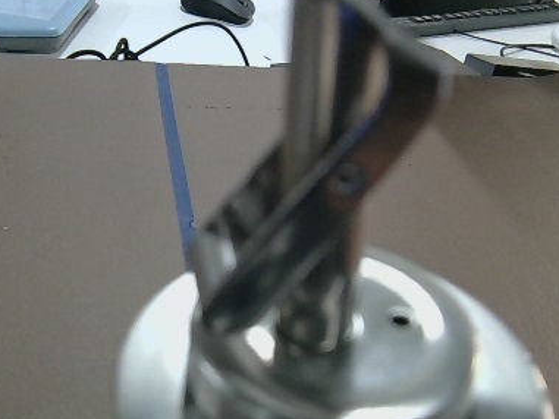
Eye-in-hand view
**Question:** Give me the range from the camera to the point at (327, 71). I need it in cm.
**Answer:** That's 13.4 centimeters.

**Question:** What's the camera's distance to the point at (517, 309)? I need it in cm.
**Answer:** It's 39.6 centimeters away.

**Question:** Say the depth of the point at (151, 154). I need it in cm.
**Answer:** About 46.5 centimeters from the camera.

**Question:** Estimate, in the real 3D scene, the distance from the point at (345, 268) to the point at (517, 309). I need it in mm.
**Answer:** I get 274 millimeters.

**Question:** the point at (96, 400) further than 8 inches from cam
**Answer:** Yes

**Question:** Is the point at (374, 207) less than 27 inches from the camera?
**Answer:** Yes

